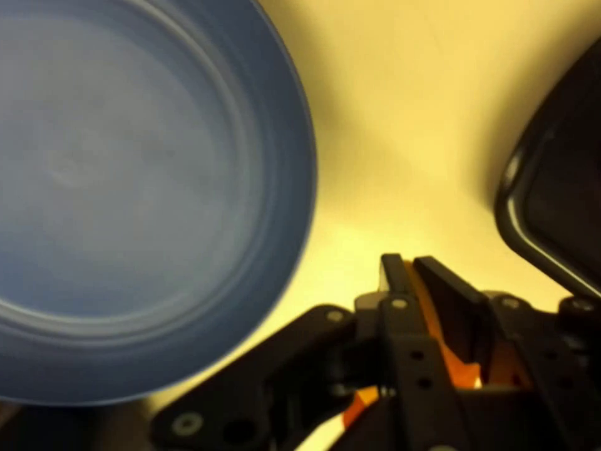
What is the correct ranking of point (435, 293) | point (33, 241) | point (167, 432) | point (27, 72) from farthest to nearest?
point (33, 241)
point (27, 72)
point (435, 293)
point (167, 432)

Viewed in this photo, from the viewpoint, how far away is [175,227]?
0.844 feet

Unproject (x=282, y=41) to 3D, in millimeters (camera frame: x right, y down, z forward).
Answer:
(-8, -83, 209)

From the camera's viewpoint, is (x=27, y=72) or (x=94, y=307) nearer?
(x=27, y=72)

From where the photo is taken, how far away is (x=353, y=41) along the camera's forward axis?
231 mm

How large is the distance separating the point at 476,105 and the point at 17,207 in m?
0.250

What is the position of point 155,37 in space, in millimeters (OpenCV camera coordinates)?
(-69, -90, 225)

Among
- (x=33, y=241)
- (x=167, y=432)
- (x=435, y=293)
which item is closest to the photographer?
(x=167, y=432)

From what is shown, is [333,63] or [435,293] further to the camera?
[333,63]

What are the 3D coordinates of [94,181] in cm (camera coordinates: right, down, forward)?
(-10.8, -2.3, 24.9)

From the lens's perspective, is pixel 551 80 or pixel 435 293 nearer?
pixel 435 293

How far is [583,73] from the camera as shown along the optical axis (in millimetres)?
212

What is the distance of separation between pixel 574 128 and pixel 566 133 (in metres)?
0.010

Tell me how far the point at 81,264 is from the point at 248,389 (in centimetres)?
20.4

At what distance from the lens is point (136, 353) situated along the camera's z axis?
26.7cm

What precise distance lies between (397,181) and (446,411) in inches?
7.42

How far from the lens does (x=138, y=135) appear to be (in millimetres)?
241

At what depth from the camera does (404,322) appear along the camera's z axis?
0.116m

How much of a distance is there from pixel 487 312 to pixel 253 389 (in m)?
0.066

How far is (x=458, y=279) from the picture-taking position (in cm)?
13.9

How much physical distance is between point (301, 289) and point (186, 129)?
0.113 meters

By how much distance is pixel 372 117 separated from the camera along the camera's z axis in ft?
0.799

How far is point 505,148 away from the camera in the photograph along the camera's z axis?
25.0cm
